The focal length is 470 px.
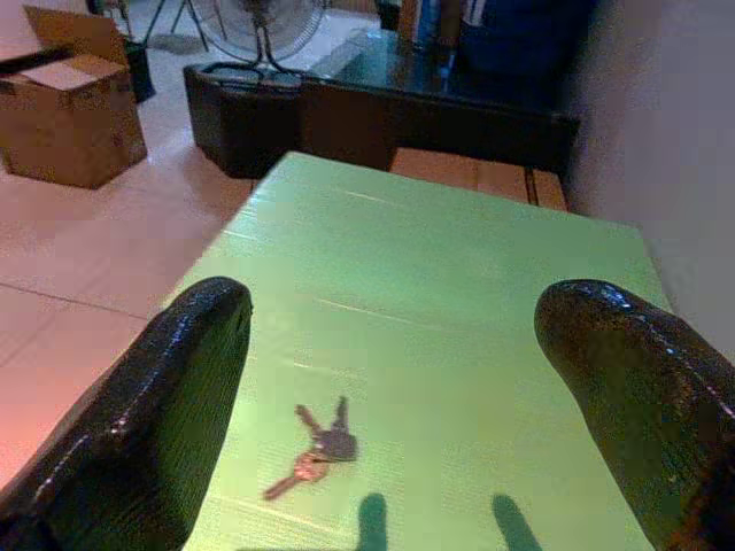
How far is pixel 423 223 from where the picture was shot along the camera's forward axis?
19.40 inches

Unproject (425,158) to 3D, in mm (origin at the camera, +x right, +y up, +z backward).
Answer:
(102, 205, -837)

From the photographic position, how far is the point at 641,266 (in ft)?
1.55

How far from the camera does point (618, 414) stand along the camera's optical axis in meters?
0.08

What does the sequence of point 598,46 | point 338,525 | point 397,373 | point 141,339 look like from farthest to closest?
point 598,46
point 397,373
point 338,525
point 141,339

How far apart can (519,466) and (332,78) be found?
2.491ft

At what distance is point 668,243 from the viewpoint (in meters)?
0.46

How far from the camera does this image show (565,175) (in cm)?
83.3

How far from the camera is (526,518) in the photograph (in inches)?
10.33

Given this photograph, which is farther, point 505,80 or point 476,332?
point 505,80

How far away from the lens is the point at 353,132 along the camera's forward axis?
885mm

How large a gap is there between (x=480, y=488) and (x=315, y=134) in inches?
30.04

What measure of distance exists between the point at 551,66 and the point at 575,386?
1.00 meters

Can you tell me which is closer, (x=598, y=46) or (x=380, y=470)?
(x=380, y=470)

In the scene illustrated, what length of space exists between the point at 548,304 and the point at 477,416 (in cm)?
23.3

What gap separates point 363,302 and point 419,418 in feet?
0.38

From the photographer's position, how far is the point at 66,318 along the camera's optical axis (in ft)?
3.23

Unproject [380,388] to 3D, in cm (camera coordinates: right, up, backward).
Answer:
(0.8, -8.0, -32.1)

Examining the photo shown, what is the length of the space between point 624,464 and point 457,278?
0.35 metres

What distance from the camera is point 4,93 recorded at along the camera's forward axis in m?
1.25

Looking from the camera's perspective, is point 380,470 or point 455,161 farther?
point 455,161

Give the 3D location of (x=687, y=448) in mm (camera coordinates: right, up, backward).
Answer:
(43, -24, -63)

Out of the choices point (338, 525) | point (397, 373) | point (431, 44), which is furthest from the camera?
point (431, 44)
